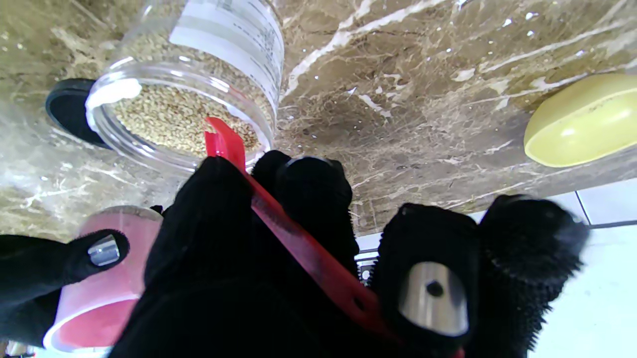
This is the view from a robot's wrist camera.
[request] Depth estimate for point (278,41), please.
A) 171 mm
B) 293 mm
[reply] A
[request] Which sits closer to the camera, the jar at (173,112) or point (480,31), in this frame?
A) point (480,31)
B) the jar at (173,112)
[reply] B
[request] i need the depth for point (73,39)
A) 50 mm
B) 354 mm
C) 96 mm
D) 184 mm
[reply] D
